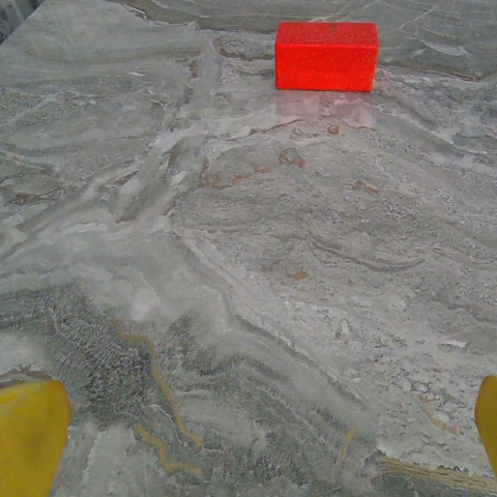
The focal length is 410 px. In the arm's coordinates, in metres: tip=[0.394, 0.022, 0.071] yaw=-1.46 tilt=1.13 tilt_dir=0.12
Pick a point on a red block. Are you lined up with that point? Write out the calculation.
Red block: at (326, 55)
Where the gripper would land if lowered vertically: (274, 456)
Offset right in the image ≈ 0.035 m
Offset up in the image ≈ 0.209 m
Image right, in the arm's axes = (cos(yaw), sin(yaw)) = (cos(-1.46), sin(-1.46)) = (0.111, -0.994)
Image up, in the arm's axes = (-sin(yaw), cos(yaw)) = (0.994, 0.111)
Move = offset right × image right + offset up × image up = 0.035 × (0.111, -0.994) + 0.209 × (0.994, 0.111) = (0.212, -0.012) m
Target = tip + move = (0.394, 0.022) + (0.212, -0.012) = (0.606, 0.010) m
Length of the move = √(0.212² + (-0.012)²) = 0.212 m
Lined up (within 0.02 m)? 0.212 ≥ 0.02, so no
